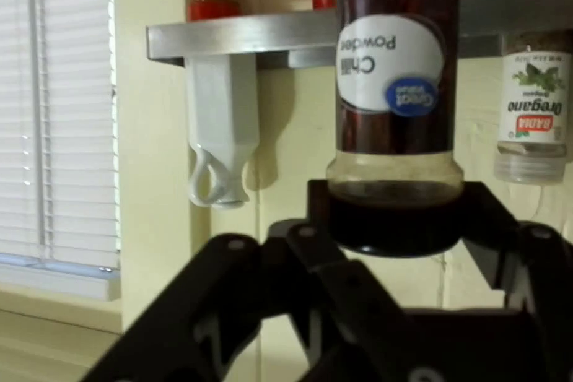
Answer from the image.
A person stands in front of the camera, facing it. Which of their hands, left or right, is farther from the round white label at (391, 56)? right
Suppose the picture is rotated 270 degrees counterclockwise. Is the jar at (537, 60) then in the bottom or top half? bottom
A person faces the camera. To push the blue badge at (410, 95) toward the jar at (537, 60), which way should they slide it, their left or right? left
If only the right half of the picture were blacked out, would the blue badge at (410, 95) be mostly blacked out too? yes
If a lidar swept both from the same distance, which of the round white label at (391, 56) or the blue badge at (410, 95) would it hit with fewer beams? the blue badge
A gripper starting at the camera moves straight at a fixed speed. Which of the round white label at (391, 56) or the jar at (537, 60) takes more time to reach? the jar
